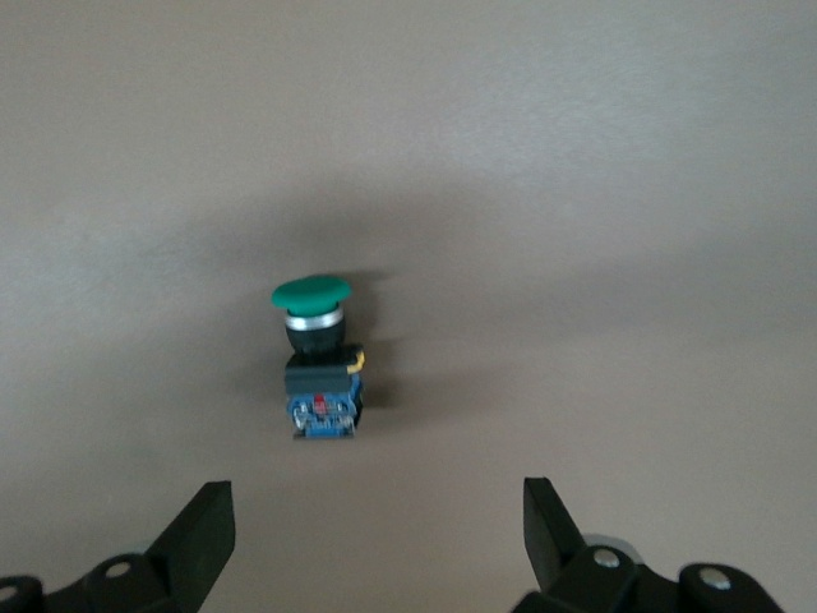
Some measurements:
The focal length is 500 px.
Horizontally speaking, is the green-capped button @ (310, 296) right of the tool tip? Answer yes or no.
No

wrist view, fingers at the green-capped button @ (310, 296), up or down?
Up

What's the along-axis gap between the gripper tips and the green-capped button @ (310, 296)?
9.5 cm

